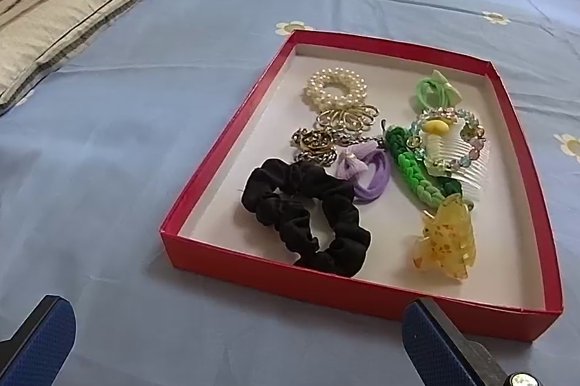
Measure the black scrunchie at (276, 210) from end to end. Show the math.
Physical size ~ 7.6 cm
Endpoints: (242, 195), (369, 233)
Size in pixels = sqrt((369 - 242)**2 + (233 - 195)**2) = 133 px
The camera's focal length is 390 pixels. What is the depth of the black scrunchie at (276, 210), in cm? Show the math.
Depth = focal length * physical size / size in pixels = 390 * 7.6 / 133 = 22.3 cm
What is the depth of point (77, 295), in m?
0.205
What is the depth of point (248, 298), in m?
0.196
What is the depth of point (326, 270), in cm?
18.6
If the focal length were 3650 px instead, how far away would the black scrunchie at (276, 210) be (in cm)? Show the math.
Depth = focal length * physical size / size in pixels = 3650 * 7.6 / 133 = 208.6 cm
